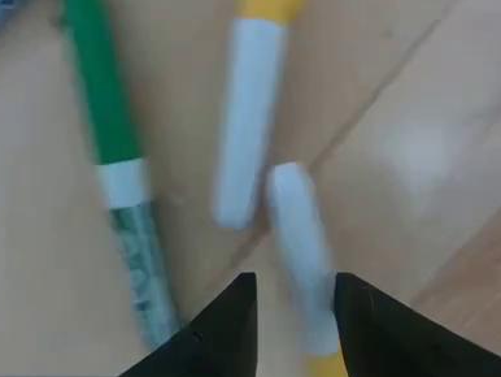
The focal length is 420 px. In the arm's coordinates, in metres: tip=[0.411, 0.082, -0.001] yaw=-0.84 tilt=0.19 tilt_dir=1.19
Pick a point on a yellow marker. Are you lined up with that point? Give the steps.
Yellow marker: at (303, 290)
Going straight down, the gripper lands at: (295, 279)
Gap right in the picture ≈ 0.002 m
Gap up in the picture ≈ -0.004 m
Picture right, in the arm's axes = (cos(yaw), sin(yaw)) = (cos(-0.84), sin(-0.84)) = (0.667, -0.745)
Picture up, in the arm's axes = (-sin(yaw), cos(yaw)) = (0.745, 0.667)
Move = gap right × picture right + gap up × picture up = 0.002 × (0.667, -0.745) + (-0.004) × (0.745, 0.667) = (-0.002, -0.004) m
Target = tip + move = (0.411, 0.082) + (-0.002, -0.004) = (0.409, 0.078) m
Length of the move = √((-0.002)² + (-0.004)²) = 0.004 m
Lined up (within 0.02 m)? 0.004 < 0.02, so yes
